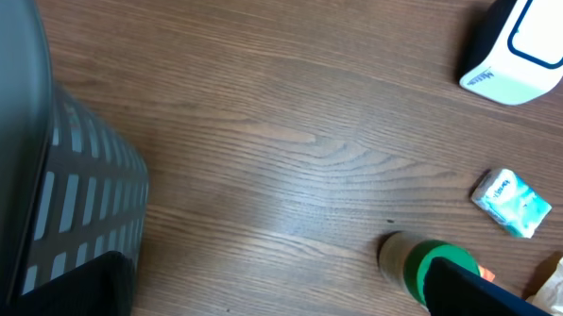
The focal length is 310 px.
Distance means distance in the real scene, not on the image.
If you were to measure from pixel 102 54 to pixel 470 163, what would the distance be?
0.471 m

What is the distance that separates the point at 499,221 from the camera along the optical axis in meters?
0.377

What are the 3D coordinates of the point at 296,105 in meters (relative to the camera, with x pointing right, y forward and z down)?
(0.018, 0.374, -0.064)

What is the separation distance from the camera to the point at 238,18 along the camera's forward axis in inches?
14.81

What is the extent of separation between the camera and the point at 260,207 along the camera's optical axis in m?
0.357

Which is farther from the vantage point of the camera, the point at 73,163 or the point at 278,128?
the point at 278,128

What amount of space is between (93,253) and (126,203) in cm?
7.1

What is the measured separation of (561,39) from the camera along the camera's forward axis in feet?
1.116

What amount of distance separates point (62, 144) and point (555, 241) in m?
0.538

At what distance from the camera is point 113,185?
0.215m

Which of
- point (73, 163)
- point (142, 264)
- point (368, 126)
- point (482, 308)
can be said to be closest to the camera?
point (482, 308)

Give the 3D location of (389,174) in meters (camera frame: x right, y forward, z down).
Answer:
(0.133, 0.380, 0.021)

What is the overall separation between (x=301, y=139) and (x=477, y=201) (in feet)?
0.756

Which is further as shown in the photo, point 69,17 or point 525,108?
point 525,108

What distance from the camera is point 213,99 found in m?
0.363

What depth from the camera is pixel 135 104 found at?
1.152 ft

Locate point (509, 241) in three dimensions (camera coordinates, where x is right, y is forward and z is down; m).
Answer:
(0.292, 0.391, 0.108)

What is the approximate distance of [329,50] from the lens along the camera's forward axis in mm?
386

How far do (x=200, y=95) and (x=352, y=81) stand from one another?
18.7cm

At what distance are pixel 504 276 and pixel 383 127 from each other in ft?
0.800

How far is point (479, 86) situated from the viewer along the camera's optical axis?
0.386 meters

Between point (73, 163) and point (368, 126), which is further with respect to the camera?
point (368, 126)

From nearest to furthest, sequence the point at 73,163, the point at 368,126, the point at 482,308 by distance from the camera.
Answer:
the point at 482,308, the point at 73,163, the point at 368,126
